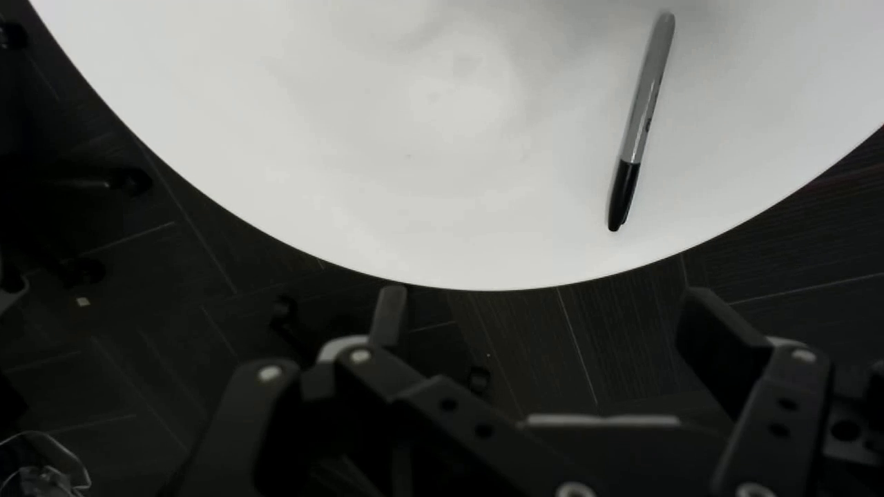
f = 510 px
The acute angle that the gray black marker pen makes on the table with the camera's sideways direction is 86°.
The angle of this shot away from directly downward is 30°.
